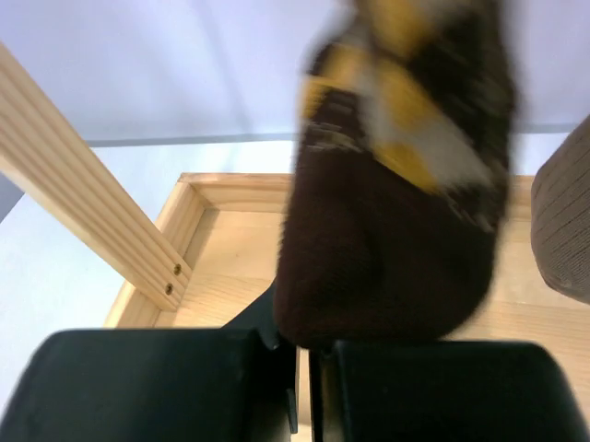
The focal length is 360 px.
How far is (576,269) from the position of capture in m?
0.16

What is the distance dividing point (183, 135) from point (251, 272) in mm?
297

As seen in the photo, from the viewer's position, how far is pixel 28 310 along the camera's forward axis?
39.0cm

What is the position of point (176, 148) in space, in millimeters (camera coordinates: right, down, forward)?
(-179, -106, 522)

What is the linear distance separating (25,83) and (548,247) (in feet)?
0.96

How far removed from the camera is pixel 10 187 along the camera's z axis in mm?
568

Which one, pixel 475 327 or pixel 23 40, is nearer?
pixel 475 327

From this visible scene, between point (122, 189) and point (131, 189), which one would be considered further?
point (131, 189)

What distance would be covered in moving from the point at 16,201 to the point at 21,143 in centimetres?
47.3

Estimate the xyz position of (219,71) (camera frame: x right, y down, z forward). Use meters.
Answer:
(-0.101, -0.191, 0.455)

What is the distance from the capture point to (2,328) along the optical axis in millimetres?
383

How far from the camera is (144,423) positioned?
0.03 meters

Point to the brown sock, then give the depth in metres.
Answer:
(567, 230), 0.161 metres

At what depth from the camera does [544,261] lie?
0.18m

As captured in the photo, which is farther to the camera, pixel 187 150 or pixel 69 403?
pixel 187 150

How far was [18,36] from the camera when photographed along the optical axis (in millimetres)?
466

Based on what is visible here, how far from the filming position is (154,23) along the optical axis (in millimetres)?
419

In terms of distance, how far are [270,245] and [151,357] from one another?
1.118ft
